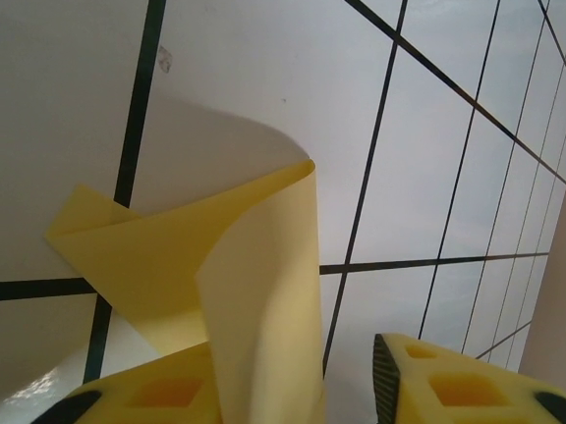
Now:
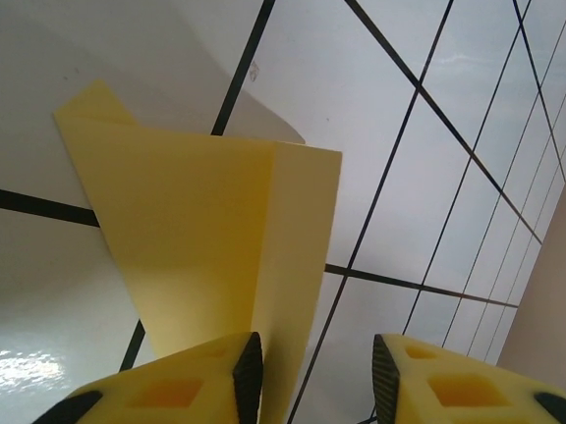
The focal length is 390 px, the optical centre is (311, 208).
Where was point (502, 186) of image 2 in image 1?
[515, 132]
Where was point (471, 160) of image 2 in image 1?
[475, 111]
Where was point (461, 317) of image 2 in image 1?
[488, 280]
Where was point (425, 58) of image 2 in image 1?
[400, 3]
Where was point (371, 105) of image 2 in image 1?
[340, 71]
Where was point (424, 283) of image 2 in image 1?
[440, 256]
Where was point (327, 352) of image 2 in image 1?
[339, 357]
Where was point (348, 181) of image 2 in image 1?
[326, 166]
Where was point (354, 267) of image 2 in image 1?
[353, 261]
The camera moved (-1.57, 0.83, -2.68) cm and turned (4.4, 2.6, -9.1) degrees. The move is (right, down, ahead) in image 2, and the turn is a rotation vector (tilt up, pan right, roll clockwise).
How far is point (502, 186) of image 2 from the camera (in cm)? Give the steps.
In image 1: (515, 132)
Lens distortion: small
With the camera's turn undone = (515, 132) rotated by (-4.4, -2.6, 9.1) degrees = (498, 195)
Parallax in y = 195 − 186 = 9 px, too small to triangulate
Estimated depth ≈ 34.9 cm
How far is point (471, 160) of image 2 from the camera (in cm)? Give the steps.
In image 1: (475, 111)
Lens distortion: small
With the camera's turn undone = (475, 111) rotated by (-4.4, -2.6, 9.1) degrees = (463, 168)
Parallax in x = 463 − 471 = -8 px, too small to triangulate
Estimated depth ≈ 27.5 cm
